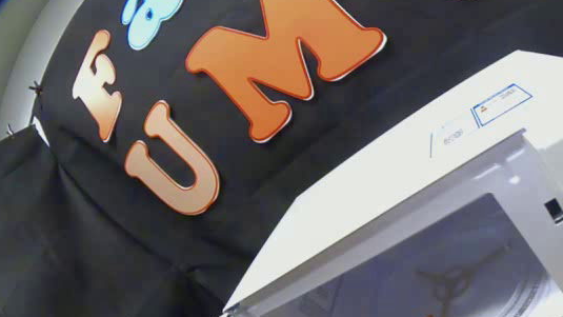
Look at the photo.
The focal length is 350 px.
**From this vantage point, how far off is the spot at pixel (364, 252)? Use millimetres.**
209

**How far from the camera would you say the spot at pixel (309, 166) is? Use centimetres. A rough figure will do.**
67

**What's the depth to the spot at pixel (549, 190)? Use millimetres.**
145

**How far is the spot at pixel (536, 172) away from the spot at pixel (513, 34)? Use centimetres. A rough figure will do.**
45

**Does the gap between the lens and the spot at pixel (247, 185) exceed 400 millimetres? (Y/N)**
Y

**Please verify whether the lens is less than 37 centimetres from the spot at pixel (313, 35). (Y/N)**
N

